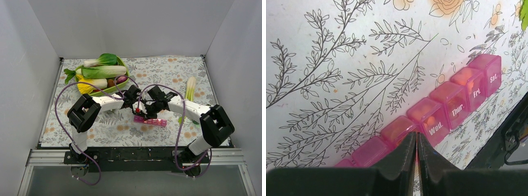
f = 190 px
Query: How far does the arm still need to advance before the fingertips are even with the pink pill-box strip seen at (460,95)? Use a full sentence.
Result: Ignoring sideways offset, the pink pill-box strip seen at (460,95) is ahead of the fingertips along the gripper's axis by 4.2 cm.
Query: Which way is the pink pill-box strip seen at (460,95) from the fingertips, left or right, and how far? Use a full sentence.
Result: Centering the tool tip on the pink pill-box strip seen at (460,95) calls for a sideways translation of 4.0 cm to the right.
